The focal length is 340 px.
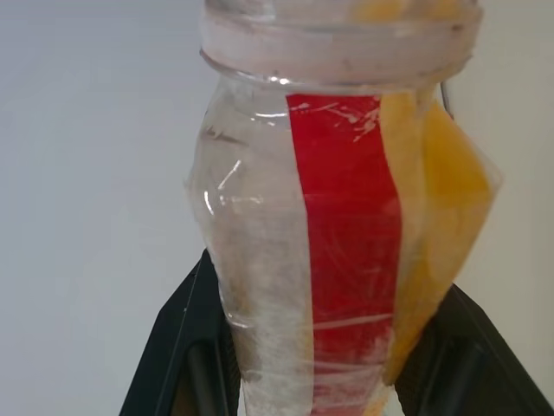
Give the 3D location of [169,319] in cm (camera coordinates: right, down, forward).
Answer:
(-2.1, 2.1, 6.5)

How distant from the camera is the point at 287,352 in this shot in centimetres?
6.5

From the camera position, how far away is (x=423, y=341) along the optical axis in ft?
0.225

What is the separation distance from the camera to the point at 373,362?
0.220 feet

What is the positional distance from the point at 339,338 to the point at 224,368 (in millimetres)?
23

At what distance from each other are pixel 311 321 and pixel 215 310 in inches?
0.71

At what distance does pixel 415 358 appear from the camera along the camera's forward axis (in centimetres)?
7.0

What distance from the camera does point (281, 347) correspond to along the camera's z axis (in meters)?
0.065

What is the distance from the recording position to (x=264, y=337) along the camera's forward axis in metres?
0.065

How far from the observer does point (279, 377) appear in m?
0.069

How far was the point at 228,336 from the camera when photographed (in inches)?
2.54

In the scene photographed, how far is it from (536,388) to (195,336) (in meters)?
0.062

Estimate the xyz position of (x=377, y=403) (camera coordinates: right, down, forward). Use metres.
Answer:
(0.022, 0.043, 0.075)

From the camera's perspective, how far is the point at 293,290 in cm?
6.1

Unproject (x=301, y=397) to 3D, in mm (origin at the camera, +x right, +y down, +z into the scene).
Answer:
(5, 39, 71)
